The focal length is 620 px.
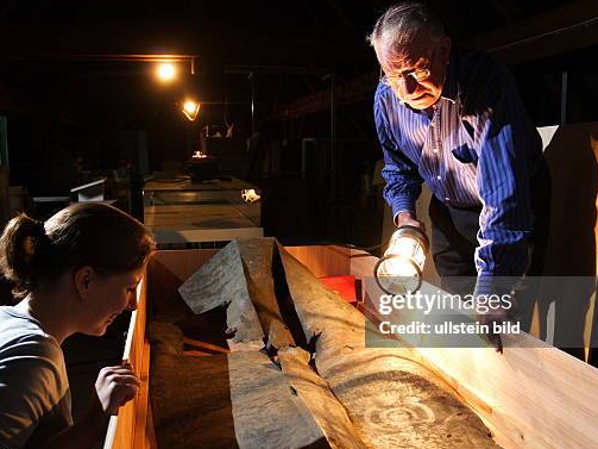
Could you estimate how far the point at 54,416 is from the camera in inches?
46.7

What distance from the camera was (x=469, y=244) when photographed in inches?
98.1

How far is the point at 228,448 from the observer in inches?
63.6

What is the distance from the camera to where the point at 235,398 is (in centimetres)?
195

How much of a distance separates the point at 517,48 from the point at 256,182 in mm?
5338

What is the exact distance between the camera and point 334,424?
166 centimetres

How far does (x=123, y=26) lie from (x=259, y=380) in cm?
476

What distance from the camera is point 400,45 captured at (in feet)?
6.05

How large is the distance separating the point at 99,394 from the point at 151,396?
0.81 meters

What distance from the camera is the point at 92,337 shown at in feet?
15.1

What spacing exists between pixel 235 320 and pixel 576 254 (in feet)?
4.97

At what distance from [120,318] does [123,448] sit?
12.8 feet

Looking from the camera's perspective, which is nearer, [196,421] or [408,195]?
[196,421]

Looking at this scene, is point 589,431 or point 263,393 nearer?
point 589,431

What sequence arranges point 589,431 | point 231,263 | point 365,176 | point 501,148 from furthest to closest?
point 365,176, point 231,263, point 501,148, point 589,431

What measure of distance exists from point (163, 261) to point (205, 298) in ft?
1.89

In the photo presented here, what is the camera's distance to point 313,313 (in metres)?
2.57

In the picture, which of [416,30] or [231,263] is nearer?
[416,30]

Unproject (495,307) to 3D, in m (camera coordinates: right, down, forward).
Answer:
(0.56, 0.24, 1.76)

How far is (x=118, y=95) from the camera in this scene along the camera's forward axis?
1142cm

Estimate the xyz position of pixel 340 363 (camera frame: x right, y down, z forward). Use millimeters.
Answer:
(145, 486, 2171)

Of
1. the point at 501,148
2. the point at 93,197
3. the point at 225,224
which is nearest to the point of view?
the point at 501,148

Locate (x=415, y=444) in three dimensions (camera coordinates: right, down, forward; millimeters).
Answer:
(312, 590, 1663)
